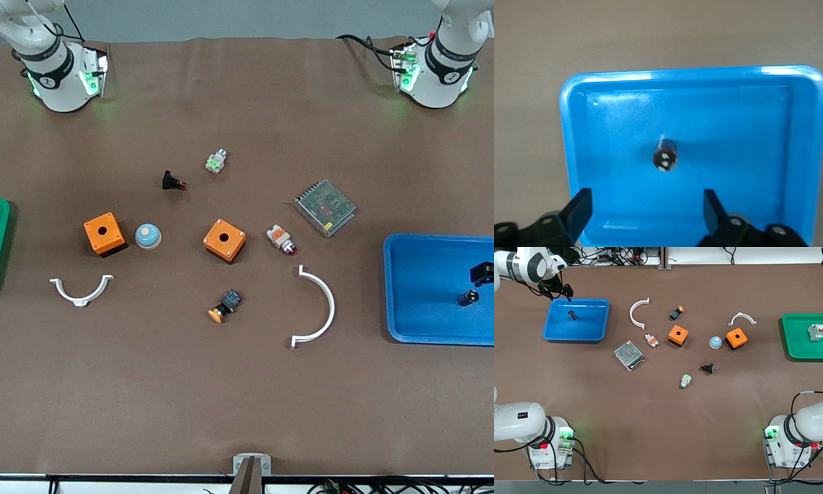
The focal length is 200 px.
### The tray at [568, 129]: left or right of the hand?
Left.

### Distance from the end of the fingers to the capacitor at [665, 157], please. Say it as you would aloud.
Nine centimetres.

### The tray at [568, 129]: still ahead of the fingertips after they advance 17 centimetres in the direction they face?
No.

